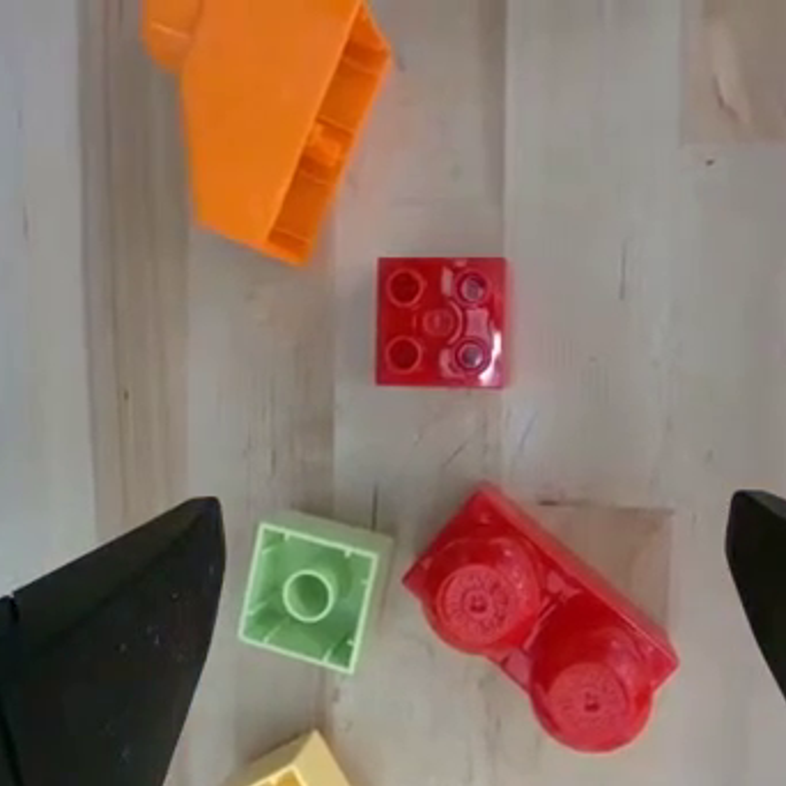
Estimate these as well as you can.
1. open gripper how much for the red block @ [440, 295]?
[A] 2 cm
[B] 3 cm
[B]
